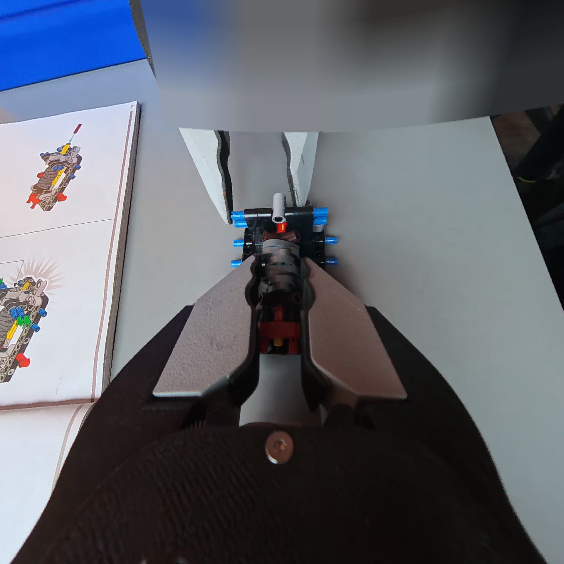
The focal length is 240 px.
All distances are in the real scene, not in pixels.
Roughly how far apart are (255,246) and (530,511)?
199mm

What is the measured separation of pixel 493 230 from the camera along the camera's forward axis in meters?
0.160

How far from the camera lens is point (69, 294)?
0.170m

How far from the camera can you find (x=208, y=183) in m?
0.139

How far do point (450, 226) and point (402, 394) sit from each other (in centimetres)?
14.8

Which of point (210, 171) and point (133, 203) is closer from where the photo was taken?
point (210, 171)

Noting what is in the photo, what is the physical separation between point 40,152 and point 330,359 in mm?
315

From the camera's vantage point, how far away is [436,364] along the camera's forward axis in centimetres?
13.8

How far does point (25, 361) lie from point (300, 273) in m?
0.192

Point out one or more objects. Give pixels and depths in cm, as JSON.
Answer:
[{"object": "light grey connector", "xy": [278, 207], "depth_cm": 13.4}, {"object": "open instruction booklet", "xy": [60, 244], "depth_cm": 18.4}, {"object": "small lego assembly", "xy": [280, 244], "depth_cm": 13.9}]

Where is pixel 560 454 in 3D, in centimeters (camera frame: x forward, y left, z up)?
(11.9, -14.1, -8.7)

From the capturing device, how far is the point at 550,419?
0.408ft

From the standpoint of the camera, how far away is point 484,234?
0.523 ft

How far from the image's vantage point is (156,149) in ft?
0.698

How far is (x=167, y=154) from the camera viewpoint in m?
0.209

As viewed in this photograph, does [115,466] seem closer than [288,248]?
Yes

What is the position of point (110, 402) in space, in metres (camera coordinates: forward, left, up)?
(0.062, 0.045, -0.031)

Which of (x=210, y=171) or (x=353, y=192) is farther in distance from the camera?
(x=353, y=192)
